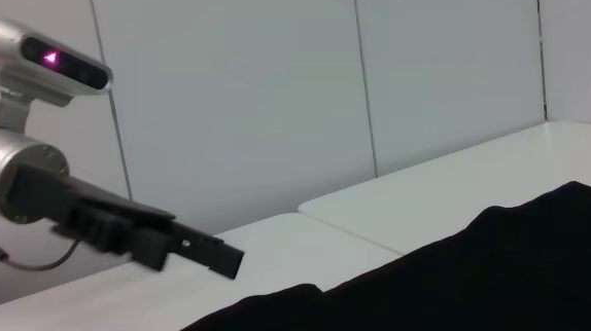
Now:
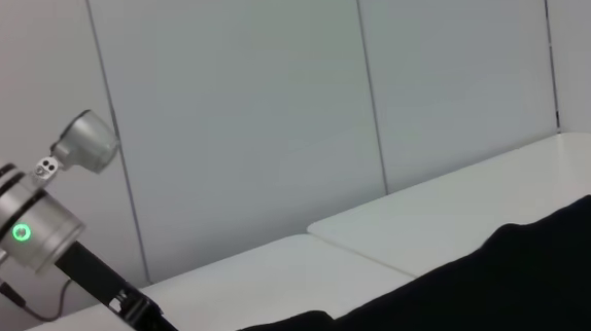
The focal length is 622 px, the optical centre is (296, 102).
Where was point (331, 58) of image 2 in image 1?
[325, 41]
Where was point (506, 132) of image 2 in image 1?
[494, 120]
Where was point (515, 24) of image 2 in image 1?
[507, 14]
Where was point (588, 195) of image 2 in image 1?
[573, 182]
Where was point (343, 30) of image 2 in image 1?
[338, 14]
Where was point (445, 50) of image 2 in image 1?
[438, 38]
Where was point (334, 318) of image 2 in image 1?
[323, 290]
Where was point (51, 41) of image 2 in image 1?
[51, 16]
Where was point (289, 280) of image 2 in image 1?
[280, 255]
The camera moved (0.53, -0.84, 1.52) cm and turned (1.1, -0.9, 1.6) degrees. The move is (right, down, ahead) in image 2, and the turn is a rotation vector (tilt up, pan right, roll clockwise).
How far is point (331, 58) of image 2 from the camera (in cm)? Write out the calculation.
Match in image 1: (325, 41)
Lens distortion: small
Without the rotation = (325, 41) rotated by (-1.1, 0.9, -1.6) degrees = (333, 52)
Shift in y = 52 − 58 = -6 px, too small to triangulate
Depth by eye ≈ 95.5 cm
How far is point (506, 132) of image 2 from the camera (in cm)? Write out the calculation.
Match in image 1: (494, 120)
Lens distortion: small
Without the rotation = (494, 120) rotated by (-1.1, 0.9, -1.6) degrees = (506, 126)
Shift in y = 126 − 132 = -6 px, too small to triangulate
Depth by eye ≈ 112.1 cm
